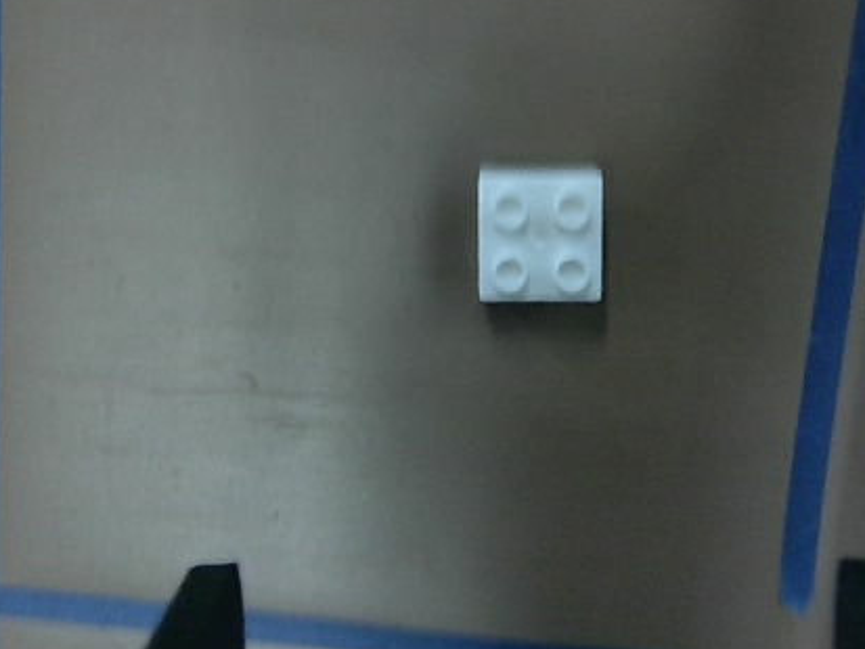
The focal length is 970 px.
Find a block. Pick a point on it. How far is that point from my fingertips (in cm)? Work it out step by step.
Where the fingertips would meet: pixel (543, 571), depth ≈ 16.0 cm
Block: pixel (545, 237), depth ≈ 25.8 cm
Ahead = object depth - fingertip depth = 25.8 - 16.0 = 9.8 cm
Right of the fingertips ≈ 0.8 cm
Down from the fingertips ≈ -5.3 cm
Total distance = √(ahead² + right² + down²) = √(9.8² + 0.8² + (-5.3)²) = 11.2 cm
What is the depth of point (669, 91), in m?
0.258
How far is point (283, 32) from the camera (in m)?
0.260
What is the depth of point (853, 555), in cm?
27.5
